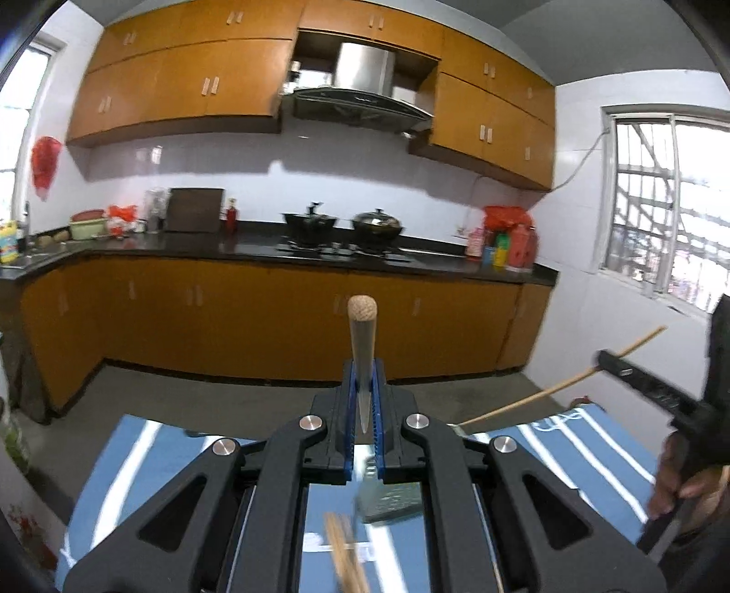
> How far are the surface at (405, 252) and the surface at (411, 81) from each other?
It's about 1.29 metres.
> How far do you reckon the surface at (568, 132) is from the surface at (297, 380)?
Best guess: 2.59 metres.
> What is the distance between the camera and the surface at (495, 346)?
1.77 metres or so.
> Find the distance between the surface at (579, 326) and the camera.
About 1.50 metres from the camera.
